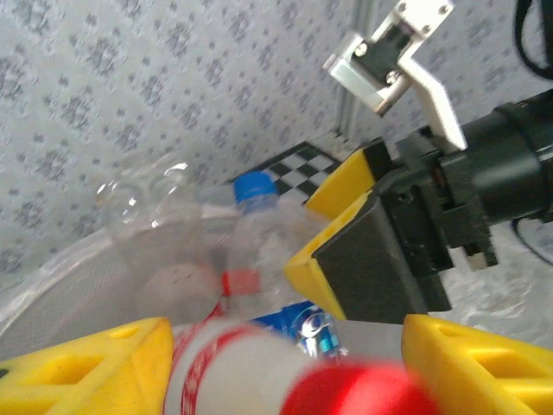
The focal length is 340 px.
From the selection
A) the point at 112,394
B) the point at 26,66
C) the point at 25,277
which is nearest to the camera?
the point at 112,394

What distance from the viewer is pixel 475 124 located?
17.4 centimetres

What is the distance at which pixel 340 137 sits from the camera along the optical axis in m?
0.911

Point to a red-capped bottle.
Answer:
[259,367]

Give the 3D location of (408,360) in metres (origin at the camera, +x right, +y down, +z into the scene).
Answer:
(0.034, 0.040, 0.089)

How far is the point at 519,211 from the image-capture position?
6.50 inches

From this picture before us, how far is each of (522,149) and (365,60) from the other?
8.3 cm

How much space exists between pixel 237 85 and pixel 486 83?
46.7cm

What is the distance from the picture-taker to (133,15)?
0.459 m

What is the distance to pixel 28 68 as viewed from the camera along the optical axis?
41.3cm

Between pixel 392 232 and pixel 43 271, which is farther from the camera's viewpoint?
pixel 43 271

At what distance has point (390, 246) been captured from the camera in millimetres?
138

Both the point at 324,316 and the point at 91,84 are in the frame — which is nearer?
the point at 324,316

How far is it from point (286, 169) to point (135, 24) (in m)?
0.363

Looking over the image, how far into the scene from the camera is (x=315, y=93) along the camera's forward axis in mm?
804

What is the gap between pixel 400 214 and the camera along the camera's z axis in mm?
141

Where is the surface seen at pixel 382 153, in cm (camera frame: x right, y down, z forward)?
(7.0, -3.8, 23.5)

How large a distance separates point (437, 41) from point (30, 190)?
757 mm
